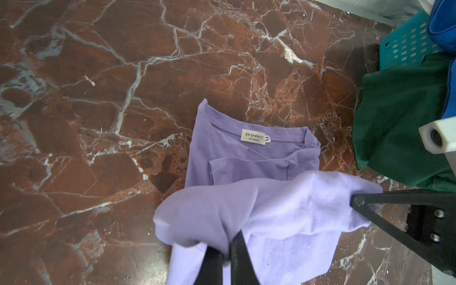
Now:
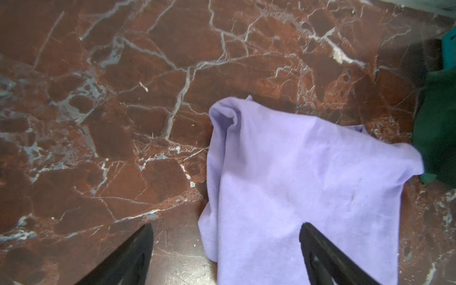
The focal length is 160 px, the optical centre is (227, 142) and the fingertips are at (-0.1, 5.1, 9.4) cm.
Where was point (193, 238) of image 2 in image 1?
[147, 227]
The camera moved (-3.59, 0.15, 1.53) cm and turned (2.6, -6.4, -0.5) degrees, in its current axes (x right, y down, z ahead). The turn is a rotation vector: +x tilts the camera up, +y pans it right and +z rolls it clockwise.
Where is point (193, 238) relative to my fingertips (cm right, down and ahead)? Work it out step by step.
Match in image 1: (147, 227)
Lens distortion: small
With the camera's turn undone = (147, 227) rotated by (-2.6, 6.4, 0.5) degrees = (166, 232)
Shift in x = 166 - 193 = -27 px
Pixels from centre = 166 - 227 = -61 px
Depth = (focal length * move right - pixels from centre * move ahead) / shift = (160 * (-3.59) - (-61) * 1.53) / (-27) = (-574.4 - (-93.33)) / (-27) = -481.07 / (-27) = 17.8 cm
Right of the camera ~ -3.8 cm
Down from the camera ~ 10.1 cm
From the fingertips = (right, down, depth) - fingertips = (-3.8, 10.1, 17.8) - (-0.1, 5.1, 9.4) = (-3.7, 5.0, 8.4) cm
Between the fingers? no
